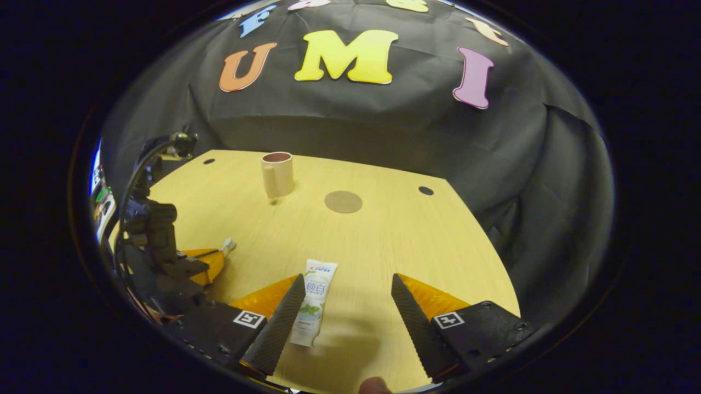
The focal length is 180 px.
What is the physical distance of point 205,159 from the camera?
622 millimetres

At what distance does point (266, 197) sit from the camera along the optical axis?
43.5cm

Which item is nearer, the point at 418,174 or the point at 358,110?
the point at 358,110

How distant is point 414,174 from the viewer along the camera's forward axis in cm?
65.3

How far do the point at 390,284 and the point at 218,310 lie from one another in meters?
0.256

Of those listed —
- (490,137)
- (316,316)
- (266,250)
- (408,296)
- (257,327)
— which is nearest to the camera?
(257,327)

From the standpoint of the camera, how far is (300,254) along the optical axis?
30.1cm

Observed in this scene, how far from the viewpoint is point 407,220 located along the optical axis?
0.414m

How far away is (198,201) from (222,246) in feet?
0.773

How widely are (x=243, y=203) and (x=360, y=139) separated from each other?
18.71 inches

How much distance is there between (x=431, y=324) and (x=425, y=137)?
0.677 meters

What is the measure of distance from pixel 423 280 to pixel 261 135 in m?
0.814

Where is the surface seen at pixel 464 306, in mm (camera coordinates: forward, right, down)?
(81, 74, 66)

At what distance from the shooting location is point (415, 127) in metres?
0.549

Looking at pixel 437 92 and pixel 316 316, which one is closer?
pixel 316 316

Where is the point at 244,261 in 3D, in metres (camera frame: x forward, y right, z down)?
(0.268, -0.180, 0.094)

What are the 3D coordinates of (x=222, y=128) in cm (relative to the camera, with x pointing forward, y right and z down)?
(60.0, -59.0, -45.9)

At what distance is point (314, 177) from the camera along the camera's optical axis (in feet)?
1.817

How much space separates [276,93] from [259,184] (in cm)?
43.7

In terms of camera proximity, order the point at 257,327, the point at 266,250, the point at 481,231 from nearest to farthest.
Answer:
the point at 257,327 → the point at 266,250 → the point at 481,231

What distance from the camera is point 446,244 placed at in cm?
35.3

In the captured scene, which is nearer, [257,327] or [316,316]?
[257,327]

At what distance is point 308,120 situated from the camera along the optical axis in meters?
0.586
